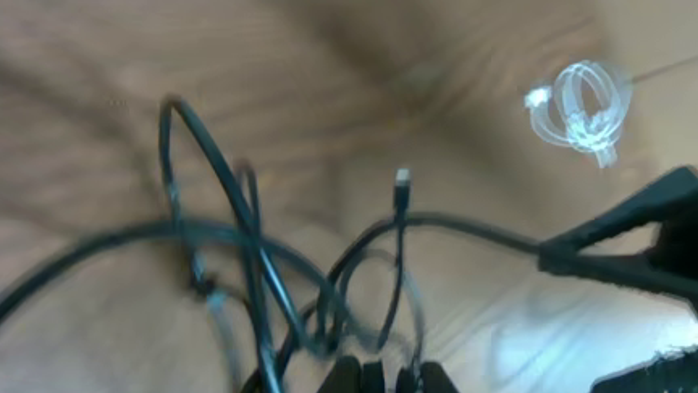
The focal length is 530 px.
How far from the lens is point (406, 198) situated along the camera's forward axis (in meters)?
0.406

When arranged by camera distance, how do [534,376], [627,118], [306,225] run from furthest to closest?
[627,118]
[534,376]
[306,225]

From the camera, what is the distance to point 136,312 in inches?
10.27

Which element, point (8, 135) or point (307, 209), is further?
point (307, 209)

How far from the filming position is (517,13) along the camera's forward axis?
0.611m

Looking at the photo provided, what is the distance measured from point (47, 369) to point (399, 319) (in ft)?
0.710

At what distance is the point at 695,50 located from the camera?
28.47 inches

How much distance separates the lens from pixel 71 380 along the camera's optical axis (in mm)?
237

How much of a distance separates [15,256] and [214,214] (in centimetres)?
9.5

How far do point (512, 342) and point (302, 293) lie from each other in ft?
0.740

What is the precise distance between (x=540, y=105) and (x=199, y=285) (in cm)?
45.6

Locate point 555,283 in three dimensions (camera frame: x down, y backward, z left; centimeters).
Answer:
(9.0, -52.2, -21.2)

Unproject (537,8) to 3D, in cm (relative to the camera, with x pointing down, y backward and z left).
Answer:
(-23.8, -64.8, -23.9)

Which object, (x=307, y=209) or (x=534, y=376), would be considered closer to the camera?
(x=307, y=209)

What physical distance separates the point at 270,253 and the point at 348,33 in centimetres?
19.0

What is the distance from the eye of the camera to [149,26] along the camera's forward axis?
0.302 m

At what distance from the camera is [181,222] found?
0.286 metres

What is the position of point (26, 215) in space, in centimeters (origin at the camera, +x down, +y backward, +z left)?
(0.9, -24.2, 14.2)

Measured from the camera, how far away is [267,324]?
0.302 m

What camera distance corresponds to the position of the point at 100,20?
0.935 ft

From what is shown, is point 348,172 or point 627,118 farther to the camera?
point 627,118

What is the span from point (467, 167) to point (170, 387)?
308 mm

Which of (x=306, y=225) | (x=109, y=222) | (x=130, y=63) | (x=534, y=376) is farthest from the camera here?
(x=534, y=376)
